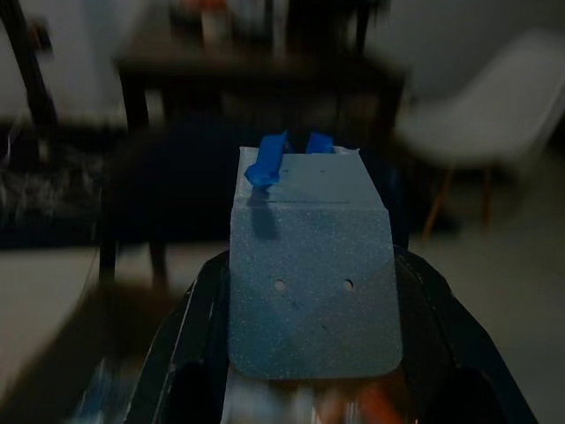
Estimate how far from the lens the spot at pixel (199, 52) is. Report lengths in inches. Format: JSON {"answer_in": 34.9}
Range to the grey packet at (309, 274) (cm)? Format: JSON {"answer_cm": 9.2}
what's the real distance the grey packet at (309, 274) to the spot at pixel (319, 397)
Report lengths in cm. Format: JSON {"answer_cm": 45.5}
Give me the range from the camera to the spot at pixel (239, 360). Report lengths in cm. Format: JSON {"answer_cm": 8.8}
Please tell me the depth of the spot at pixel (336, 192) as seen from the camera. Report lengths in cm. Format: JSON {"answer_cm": 10.3}
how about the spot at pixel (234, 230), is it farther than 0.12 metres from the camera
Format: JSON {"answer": false}
